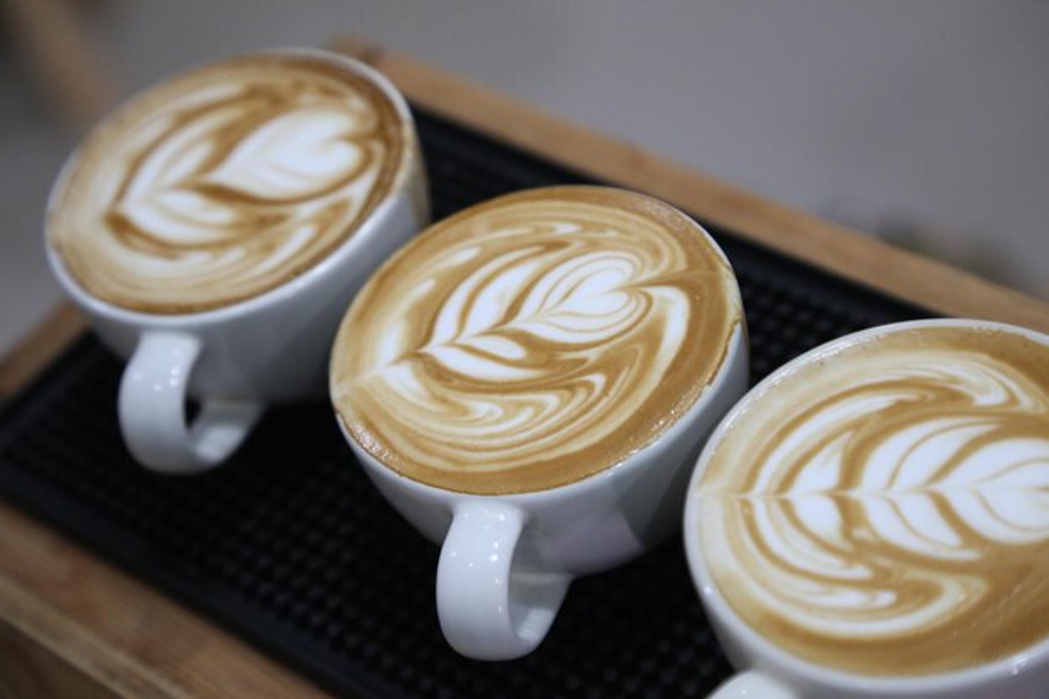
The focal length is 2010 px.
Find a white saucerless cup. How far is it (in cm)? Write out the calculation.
Location: (540, 393)
Opposite edges: (443, 631), (627, 195)
Size in the image = √((627 − 443)² + (631 − 195)²) = 473 px
True size ≈ 11.7 cm
Distance = focal length × true size ÷ size in the image = 2010 × 11.7 ÷ 473 = 49.7 cm
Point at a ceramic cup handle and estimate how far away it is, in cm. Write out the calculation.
Location: (493, 585)
Opposite edges: (473, 500), (510, 659)
Size in the image = √((510 − 473)² + (659 − 500)²) = 163 px
True size ≈ 3.8 cm
Distance = focal length × true size ÷ size in the image = 2010 × 3.8 ÷ 163 = 46.9 cm
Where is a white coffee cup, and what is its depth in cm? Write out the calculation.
Location: (245, 329)
Opposite edges: (124, 440), (419, 158)
Size in the image = √((419 − 124)² + (440 − 158)²) = 408 px
True size ≈ 11.0 cm
Distance = focal length × true size ÷ size in the image = 2010 × 11.0 ÷ 408 = 54.2 cm
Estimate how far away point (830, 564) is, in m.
0.45
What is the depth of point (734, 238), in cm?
57.9
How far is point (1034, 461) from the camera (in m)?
0.46
